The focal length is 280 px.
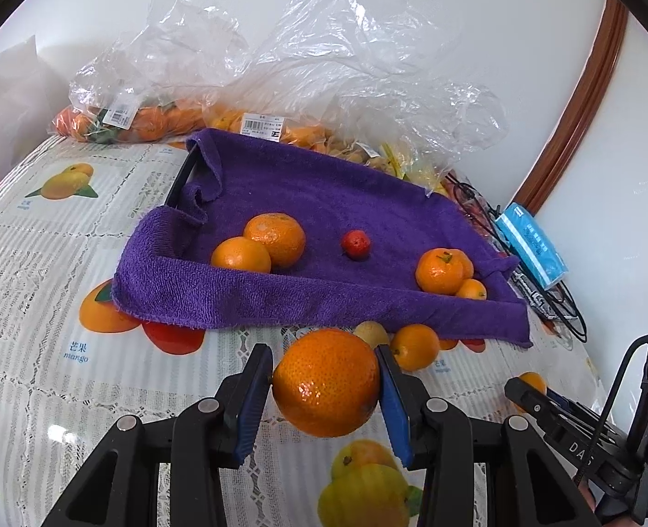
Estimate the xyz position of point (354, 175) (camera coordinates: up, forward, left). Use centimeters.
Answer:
(10.7, 33.2, -3.7)

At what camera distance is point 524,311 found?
0.791 feet

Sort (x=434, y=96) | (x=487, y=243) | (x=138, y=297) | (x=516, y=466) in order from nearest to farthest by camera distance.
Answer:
(x=516, y=466)
(x=138, y=297)
(x=434, y=96)
(x=487, y=243)

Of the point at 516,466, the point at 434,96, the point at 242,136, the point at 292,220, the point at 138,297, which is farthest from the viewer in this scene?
the point at 242,136

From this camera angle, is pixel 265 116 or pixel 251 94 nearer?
pixel 251 94

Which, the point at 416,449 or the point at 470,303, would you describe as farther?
the point at 470,303

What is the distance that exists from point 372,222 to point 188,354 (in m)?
0.231

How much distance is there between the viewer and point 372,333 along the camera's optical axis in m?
0.168

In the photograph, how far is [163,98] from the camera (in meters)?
0.223

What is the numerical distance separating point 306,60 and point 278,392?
25.0cm

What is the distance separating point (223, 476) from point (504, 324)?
0.266 m

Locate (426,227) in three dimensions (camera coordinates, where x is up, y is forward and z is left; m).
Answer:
(0.049, 0.356, -0.135)

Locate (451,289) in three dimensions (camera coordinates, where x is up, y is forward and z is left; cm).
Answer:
(-2.2, 22.7, -11.0)

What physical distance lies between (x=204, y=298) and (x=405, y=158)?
1.072ft

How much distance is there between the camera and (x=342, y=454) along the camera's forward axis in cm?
12.4

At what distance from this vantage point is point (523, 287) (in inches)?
14.03

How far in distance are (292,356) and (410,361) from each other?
3.95 inches

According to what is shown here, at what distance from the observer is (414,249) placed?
11.66 inches

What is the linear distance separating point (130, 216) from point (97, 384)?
13.4cm

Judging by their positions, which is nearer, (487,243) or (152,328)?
(152,328)

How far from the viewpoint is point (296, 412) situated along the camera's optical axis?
88 mm

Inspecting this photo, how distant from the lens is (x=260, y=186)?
27.4 centimetres

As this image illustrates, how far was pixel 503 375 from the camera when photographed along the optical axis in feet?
0.699
